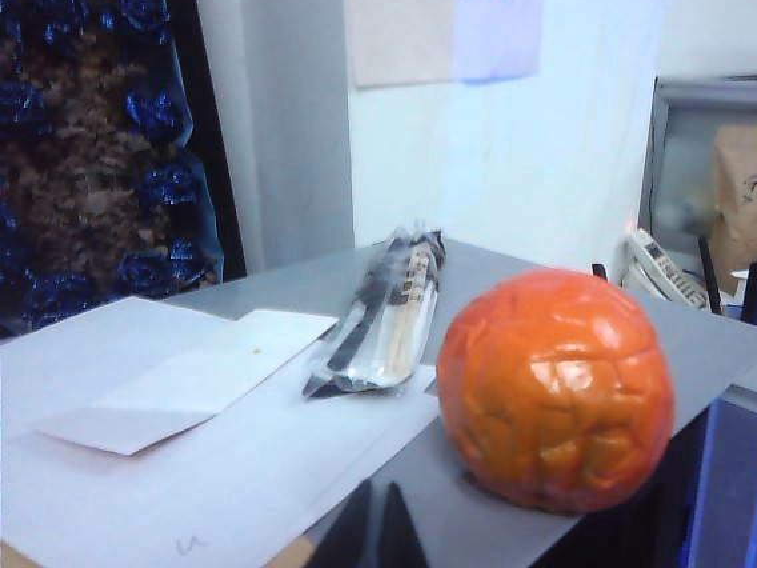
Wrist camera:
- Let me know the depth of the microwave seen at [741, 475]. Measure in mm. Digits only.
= 277
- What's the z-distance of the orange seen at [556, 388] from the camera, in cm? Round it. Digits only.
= 17
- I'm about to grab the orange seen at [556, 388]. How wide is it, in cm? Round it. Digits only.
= 7
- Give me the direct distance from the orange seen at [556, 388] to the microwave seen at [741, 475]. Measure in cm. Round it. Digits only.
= 17
